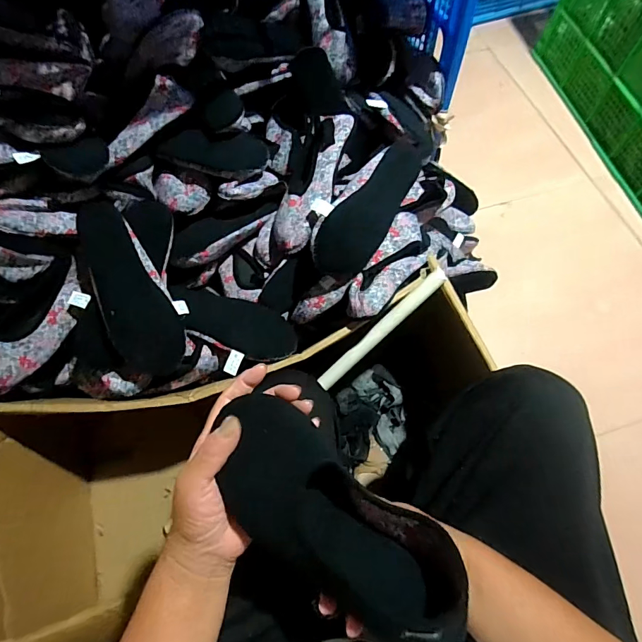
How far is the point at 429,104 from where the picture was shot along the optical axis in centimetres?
81.8

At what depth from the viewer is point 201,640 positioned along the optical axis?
311 millimetres

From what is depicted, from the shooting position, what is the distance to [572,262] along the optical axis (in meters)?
1.078

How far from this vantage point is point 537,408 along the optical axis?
0.454 metres

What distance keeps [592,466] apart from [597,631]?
158 millimetres

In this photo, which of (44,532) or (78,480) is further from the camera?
(78,480)

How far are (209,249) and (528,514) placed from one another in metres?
0.556

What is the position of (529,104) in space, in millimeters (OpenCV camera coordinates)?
(674, -702, 1347)

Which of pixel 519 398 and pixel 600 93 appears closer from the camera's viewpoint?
pixel 519 398

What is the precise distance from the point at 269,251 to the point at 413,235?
0.240m

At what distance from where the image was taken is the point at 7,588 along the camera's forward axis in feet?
1.868

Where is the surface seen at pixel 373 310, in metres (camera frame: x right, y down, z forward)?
(0.078, -0.015, 0.619)

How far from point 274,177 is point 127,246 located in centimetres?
27.3

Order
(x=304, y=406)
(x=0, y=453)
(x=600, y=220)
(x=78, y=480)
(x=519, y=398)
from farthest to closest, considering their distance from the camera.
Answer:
(x=600, y=220) → (x=78, y=480) → (x=0, y=453) → (x=519, y=398) → (x=304, y=406)

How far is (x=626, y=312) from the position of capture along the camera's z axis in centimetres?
102.5

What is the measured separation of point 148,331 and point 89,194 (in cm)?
28.5

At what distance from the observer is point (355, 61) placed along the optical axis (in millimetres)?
815

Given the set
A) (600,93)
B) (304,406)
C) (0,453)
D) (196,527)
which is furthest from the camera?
(600,93)

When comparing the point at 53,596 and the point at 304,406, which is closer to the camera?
the point at 304,406

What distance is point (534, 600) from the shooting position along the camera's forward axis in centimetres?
35.3

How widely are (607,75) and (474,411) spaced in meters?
1.277

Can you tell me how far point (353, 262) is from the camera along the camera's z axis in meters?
0.662

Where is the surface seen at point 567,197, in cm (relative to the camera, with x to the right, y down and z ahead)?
(67.0, -33.4, 113.1)
